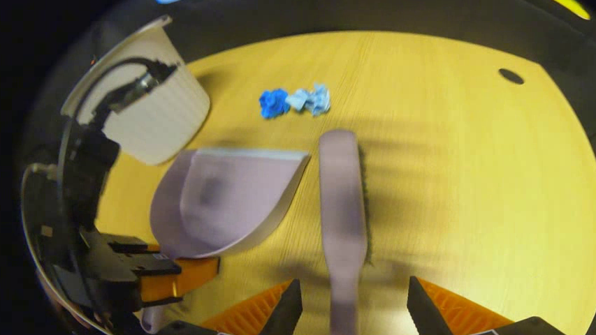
Where along the depth axis is the broom near (x=342, y=201), counting from the camera, in m? Number only. 0.166
From the viewpoint of this shot, is the desktop near (x=494, y=208) under 0.3 metres away? Yes
I wonder if the spot at pixel (x=309, y=306) is further away from the camera than the spot at pixel (x=430, y=101). No
From where the camera sits, does the spot at pixel (x=203, y=188) lie nearer than the spot at pixel (x=208, y=278)? No
depth from camera for the spot at pixel (x=355, y=90)
[m] Number only. 0.296
I'd like the distance from the camera to the spot at pixel (x=330, y=123). [m] Number only. 0.271
